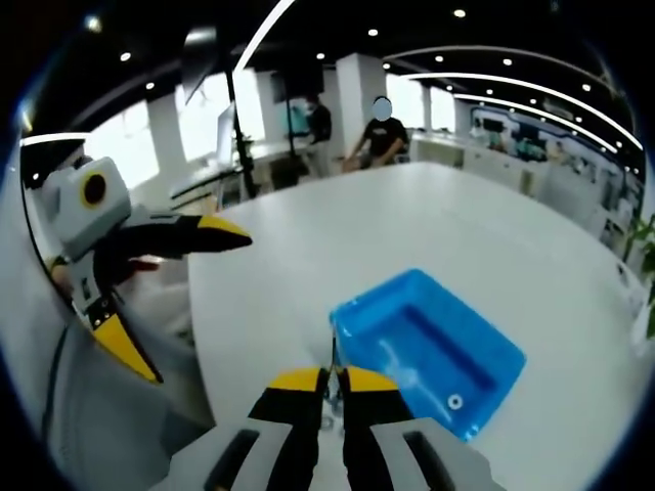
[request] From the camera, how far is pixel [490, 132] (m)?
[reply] 2.939 metres
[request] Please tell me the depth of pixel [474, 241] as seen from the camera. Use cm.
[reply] 37.0 centimetres
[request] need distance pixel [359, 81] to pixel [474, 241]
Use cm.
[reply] 375.0 centimetres
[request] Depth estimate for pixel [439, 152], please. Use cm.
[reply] 255.9 centimetres
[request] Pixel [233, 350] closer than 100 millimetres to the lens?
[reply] no
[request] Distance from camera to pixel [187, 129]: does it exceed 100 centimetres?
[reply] yes
